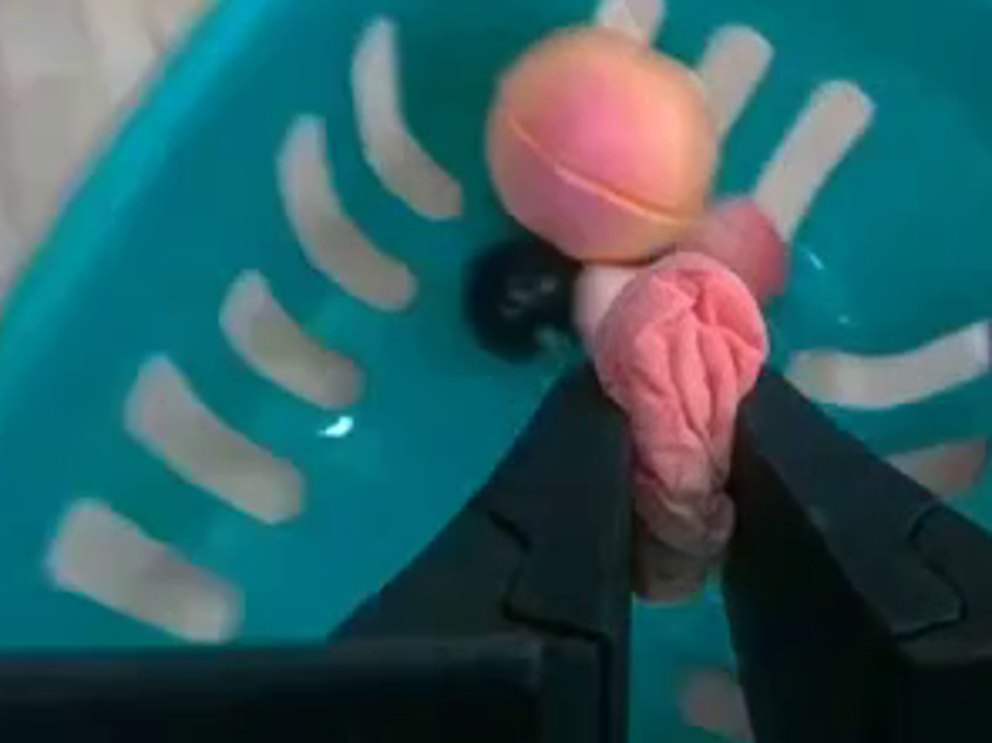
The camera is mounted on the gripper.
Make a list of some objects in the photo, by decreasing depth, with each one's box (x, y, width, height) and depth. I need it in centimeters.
black object: [464, 235, 118, 125]; 24.3 cm
pink peach ball: [484, 27, 232, 235]; 23.2 cm

